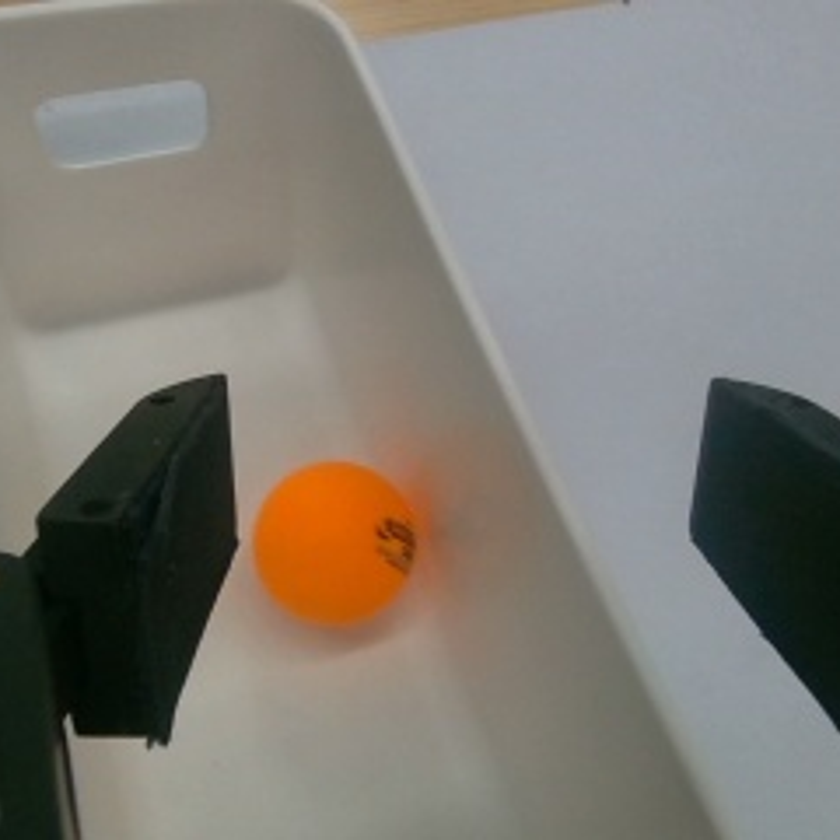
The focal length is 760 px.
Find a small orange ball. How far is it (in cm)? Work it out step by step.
Location: (337, 540)
Endpoints: (313, 626), (367, 466)
Size in the image = sqrt((367 - 313)^2 + (626 - 466)^2) = 169 px
True size ≈ 4.3 cm
Depth = focal length * true size / size in the image = 760 * 4.3 / 169 = 19.3 cm
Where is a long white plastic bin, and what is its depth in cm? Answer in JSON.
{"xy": [82, 225], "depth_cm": 20.8}
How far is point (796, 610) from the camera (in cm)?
8.5
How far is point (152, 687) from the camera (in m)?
0.074
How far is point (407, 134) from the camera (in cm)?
29.6
